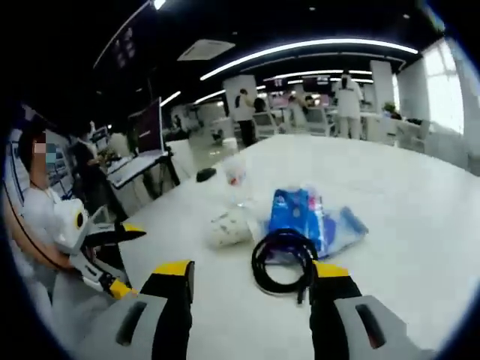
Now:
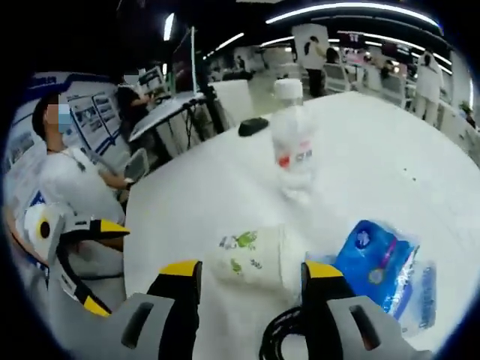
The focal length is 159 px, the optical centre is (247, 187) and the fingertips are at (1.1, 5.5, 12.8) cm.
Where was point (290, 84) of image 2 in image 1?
[225, 140]
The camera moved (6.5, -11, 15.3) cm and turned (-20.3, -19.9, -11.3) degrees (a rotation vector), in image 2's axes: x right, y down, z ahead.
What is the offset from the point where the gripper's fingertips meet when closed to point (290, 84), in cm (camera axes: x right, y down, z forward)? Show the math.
Match in image 1: (225, 140)
Lens distortion: too large to triangulate
Estimated depth: about 13.8 cm
Right of the camera: about 4.5 cm
Down from the camera: about -10.9 cm
From the fingertips = (right, down, depth) - fingertips = (4.5, -10.9, 13.8) - (1.1, 5.5, 12.8) = (3.4, -16.4, 1.0) cm
Between the fingers? no
